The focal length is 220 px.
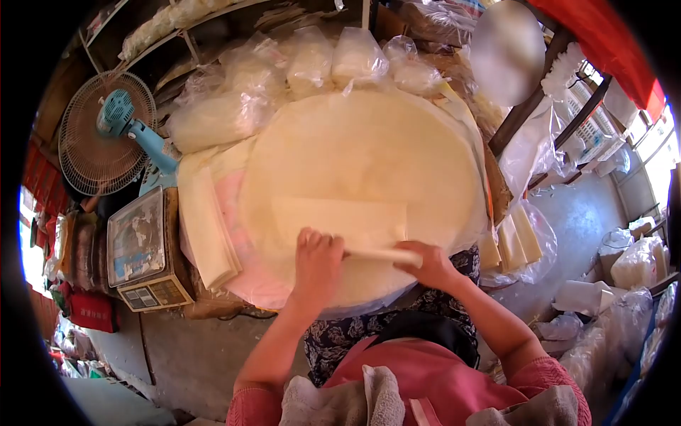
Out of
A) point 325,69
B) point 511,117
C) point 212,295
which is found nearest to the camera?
point 511,117

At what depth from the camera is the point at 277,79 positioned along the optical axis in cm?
57.2

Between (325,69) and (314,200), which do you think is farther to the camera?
(325,69)

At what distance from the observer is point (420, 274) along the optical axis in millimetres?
362

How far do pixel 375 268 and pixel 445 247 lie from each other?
0.593ft

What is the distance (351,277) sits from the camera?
40.1cm

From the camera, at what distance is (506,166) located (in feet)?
1.442

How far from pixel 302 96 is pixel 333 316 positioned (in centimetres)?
63.1

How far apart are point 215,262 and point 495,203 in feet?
2.175

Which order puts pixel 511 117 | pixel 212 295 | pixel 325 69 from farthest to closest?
pixel 325 69 > pixel 212 295 > pixel 511 117

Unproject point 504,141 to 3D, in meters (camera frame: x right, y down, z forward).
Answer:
(0.398, -0.198, 0.451)

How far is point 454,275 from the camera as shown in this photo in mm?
342

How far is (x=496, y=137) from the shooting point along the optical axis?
1.577 feet

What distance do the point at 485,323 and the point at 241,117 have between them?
0.717 m

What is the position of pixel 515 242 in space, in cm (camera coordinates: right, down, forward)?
(68.2, 10.7, 73.1)

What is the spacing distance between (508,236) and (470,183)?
45.7cm

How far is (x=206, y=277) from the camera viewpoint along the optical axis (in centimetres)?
37.2

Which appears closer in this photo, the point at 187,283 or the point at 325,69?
the point at 187,283

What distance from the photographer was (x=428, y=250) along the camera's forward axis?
14.10 inches

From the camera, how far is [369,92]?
22.78 inches

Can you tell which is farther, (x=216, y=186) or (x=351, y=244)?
(x=216, y=186)

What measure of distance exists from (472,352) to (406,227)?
0.333 meters

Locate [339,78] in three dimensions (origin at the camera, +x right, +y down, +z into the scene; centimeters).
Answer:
(-4.2, -44.0, 59.8)
